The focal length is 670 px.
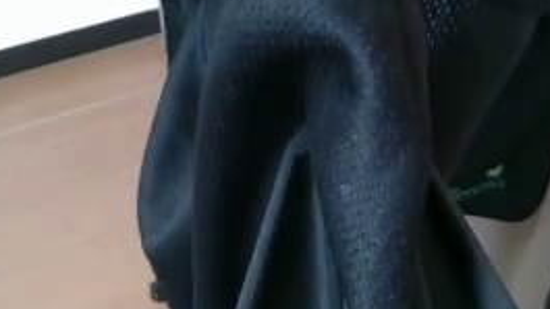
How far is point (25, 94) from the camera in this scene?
77.44 inches

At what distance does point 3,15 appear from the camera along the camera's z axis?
6.294 feet

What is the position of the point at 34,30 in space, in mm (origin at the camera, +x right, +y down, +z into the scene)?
(-697, -362, 1979)

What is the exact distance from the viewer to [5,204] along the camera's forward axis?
65.35 inches

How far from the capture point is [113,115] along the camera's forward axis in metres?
1.917

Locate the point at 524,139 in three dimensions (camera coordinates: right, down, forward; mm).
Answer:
(280, -17, 741)

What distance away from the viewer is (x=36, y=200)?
1668mm

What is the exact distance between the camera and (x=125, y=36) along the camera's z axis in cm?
211.9

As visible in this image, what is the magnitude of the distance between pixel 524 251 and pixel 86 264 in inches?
39.42

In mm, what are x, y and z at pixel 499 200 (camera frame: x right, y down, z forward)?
(271, 55, 797)

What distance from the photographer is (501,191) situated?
78.9 cm

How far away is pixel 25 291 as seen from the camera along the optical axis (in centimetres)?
146.9

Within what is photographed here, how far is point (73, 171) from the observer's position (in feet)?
5.729
